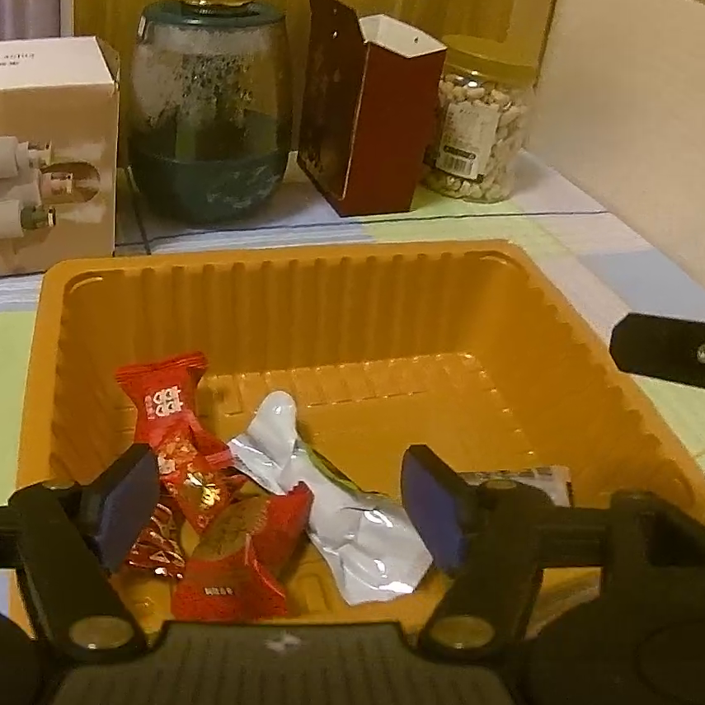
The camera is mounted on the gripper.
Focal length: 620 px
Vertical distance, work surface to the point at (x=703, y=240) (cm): 4
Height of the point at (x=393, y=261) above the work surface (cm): 6
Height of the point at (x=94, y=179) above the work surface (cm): 6
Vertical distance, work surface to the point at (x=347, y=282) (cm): 5
